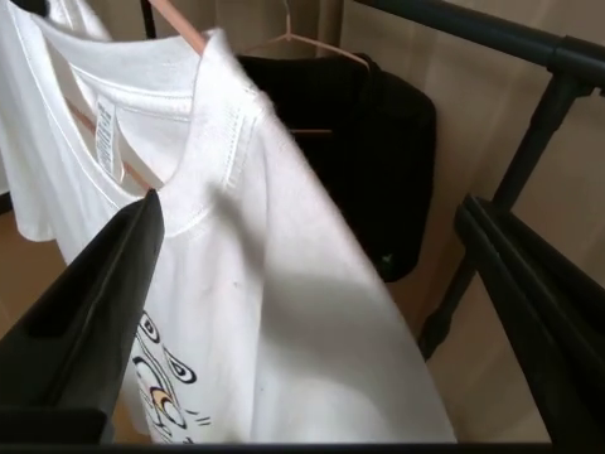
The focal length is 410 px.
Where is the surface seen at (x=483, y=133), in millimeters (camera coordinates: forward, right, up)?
(652, 282, 147)

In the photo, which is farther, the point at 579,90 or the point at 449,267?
the point at 449,267

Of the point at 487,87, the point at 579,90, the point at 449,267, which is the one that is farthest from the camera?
the point at 449,267

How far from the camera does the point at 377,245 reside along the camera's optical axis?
2.948 feet

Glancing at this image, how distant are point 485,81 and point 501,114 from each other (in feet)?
0.175

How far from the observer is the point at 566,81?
30.7 centimetres

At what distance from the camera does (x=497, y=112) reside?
0.617m

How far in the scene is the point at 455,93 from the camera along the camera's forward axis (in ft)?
2.129

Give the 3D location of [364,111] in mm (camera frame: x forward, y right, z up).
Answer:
(651, 97, 182)

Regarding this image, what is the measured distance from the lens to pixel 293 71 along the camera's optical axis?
617 mm

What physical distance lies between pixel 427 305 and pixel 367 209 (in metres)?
0.346

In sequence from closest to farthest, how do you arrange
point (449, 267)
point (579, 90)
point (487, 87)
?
point (579, 90)
point (487, 87)
point (449, 267)

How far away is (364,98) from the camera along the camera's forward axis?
638 mm

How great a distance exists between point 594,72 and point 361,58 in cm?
37.1

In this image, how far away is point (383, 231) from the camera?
86.7cm

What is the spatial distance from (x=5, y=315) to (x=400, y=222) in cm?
150.0

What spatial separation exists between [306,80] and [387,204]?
0.297 meters

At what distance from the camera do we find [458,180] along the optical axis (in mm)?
743

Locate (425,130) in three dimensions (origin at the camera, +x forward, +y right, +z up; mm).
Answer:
(686, 202, 159)

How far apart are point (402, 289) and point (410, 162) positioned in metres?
0.430

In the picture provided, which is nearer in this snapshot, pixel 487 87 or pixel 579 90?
pixel 579 90

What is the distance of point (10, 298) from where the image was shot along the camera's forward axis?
5.012 feet
